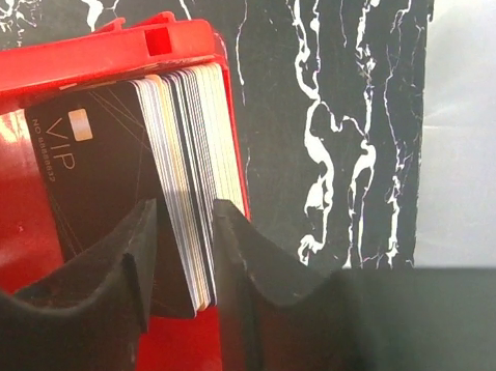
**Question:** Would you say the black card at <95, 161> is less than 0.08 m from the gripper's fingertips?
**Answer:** Yes

